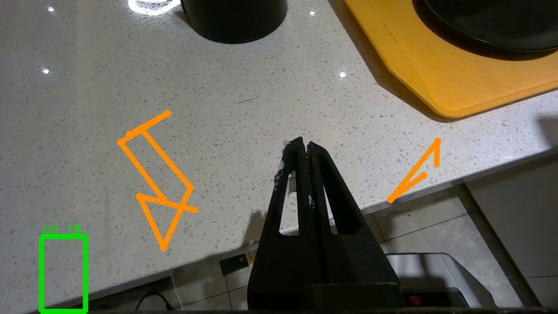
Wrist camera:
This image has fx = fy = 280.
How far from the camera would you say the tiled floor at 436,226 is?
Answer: roughly 103.6 centimetres
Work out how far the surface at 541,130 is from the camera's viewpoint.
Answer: roughly 29.3 centimetres
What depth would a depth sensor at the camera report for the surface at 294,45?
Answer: roughly 34.9 centimetres
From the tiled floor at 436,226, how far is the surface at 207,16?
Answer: roughly 105.3 centimetres
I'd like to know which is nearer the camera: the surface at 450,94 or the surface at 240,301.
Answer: the surface at 450,94
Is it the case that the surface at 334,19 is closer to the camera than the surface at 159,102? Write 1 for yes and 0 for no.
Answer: 0
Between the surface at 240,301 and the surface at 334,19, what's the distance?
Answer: roughly 93.0 centimetres
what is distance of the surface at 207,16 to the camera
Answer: roughly 32.6 centimetres
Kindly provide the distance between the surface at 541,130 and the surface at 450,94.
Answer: roughly 9.6 centimetres
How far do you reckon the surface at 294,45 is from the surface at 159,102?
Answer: roughly 17.4 centimetres
